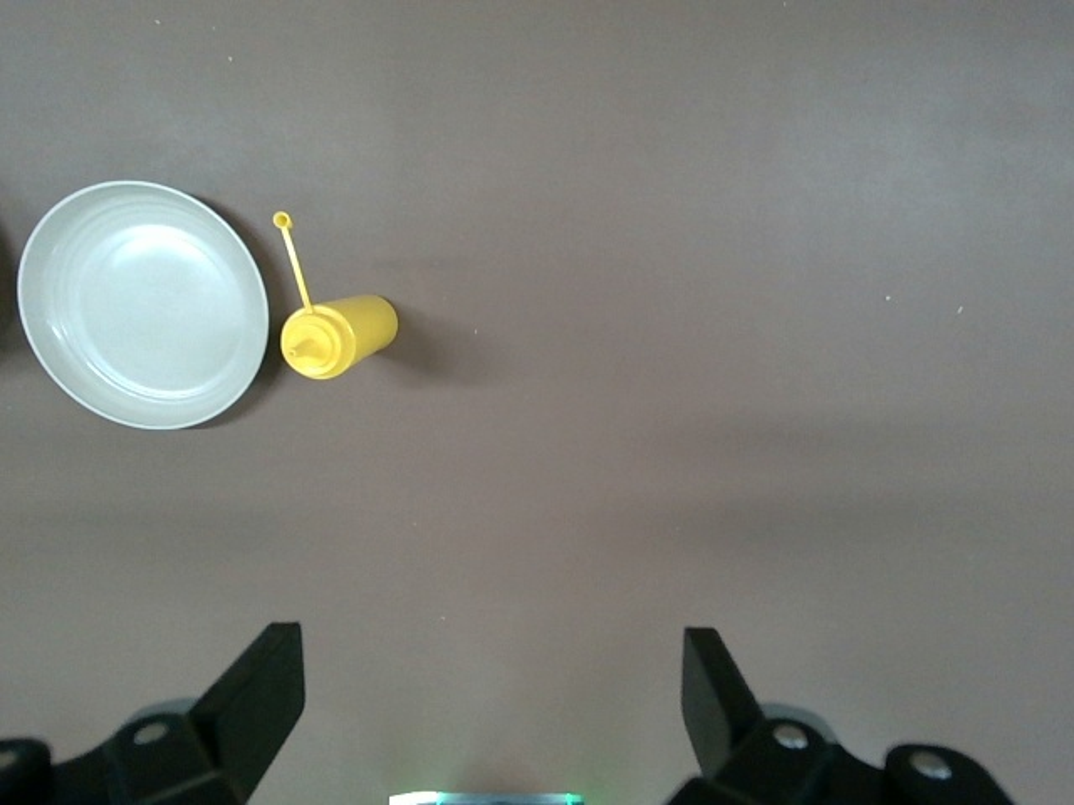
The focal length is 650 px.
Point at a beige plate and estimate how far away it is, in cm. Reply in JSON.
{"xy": [145, 302], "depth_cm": 53.8}
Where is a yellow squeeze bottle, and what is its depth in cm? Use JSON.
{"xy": [341, 336], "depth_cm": 41.2}
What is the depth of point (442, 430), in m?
0.57
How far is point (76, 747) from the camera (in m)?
0.64
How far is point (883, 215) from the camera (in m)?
0.54
